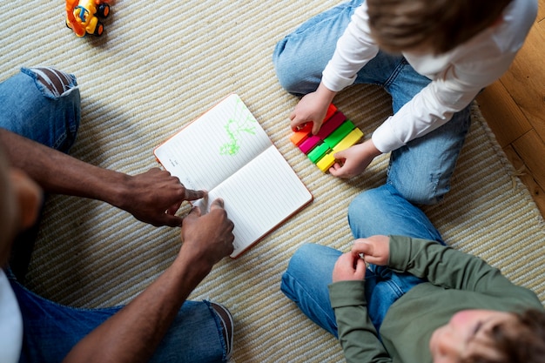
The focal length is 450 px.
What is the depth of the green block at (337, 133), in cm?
97.5
